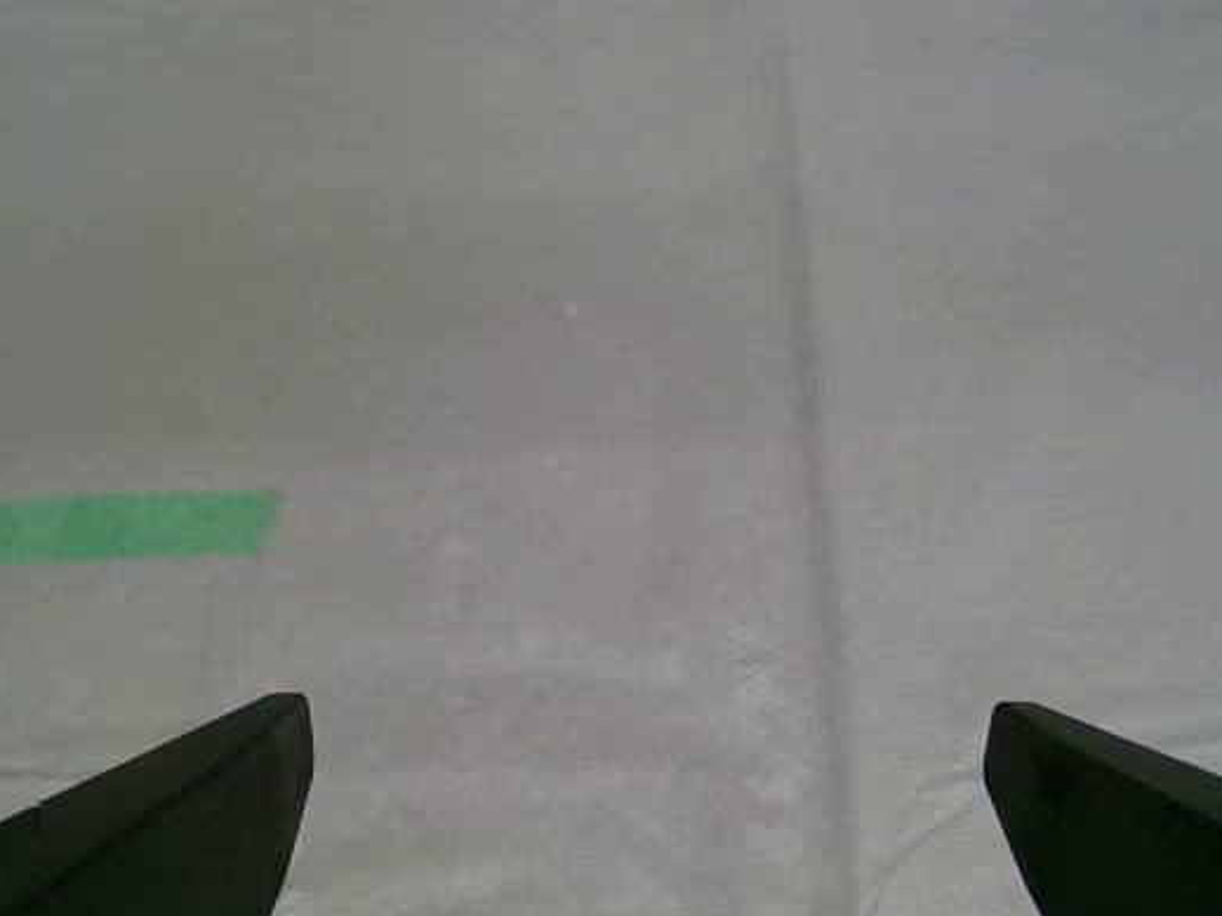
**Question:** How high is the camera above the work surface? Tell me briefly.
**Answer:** The camera is at 27.2 centimetres.

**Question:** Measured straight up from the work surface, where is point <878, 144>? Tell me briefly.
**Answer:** Its height is 0.0 centimetres.

